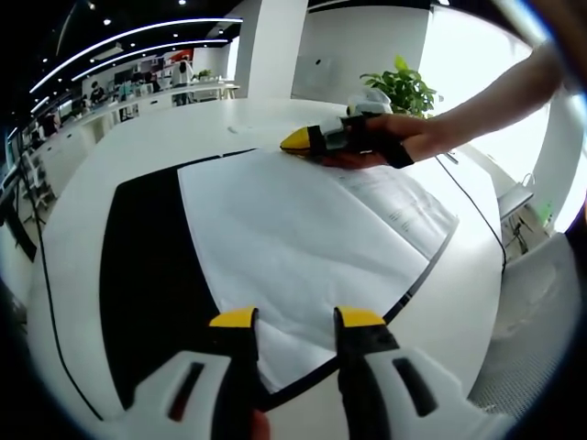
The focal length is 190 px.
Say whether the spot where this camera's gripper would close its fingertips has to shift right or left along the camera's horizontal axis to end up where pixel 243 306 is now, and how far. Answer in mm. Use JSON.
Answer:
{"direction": "left", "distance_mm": 40}

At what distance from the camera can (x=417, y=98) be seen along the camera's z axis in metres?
0.549

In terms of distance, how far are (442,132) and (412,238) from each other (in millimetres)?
163

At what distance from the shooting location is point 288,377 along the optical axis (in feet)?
0.295

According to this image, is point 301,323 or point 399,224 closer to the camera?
point 301,323

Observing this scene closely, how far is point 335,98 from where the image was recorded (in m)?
2.609

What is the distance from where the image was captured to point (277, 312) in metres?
0.124

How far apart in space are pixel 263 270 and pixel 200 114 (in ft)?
2.070

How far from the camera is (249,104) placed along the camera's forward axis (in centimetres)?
71.2

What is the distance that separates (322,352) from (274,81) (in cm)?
307.3

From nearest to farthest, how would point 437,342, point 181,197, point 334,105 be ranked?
point 437,342 < point 181,197 < point 334,105

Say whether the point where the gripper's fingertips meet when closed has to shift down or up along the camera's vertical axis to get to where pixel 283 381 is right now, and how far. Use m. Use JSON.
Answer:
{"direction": "down", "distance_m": 0.040}

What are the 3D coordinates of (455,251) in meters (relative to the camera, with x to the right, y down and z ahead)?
(0.222, 0.044, 0.200)

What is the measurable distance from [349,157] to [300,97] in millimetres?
3563

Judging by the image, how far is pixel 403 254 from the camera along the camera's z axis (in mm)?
174

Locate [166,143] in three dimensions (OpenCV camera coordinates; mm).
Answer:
(-280, -165, 326)

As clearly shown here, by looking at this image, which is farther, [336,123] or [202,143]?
[202,143]

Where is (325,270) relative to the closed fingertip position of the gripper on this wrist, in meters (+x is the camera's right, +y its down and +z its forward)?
(0.020, -0.017, 0.038)

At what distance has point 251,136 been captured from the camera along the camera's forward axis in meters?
0.378

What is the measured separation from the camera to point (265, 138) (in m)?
0.373

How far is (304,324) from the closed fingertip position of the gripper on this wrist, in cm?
1.3

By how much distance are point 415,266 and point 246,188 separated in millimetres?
209

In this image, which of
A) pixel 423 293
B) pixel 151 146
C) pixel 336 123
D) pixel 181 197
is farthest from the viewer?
pixel 151 146

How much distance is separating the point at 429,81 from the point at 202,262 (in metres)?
2.771

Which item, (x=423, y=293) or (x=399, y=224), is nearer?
(x=423, y=293)

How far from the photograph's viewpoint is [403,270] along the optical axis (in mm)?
159

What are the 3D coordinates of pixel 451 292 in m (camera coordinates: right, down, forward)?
(0.171, 0.080, 0.150)
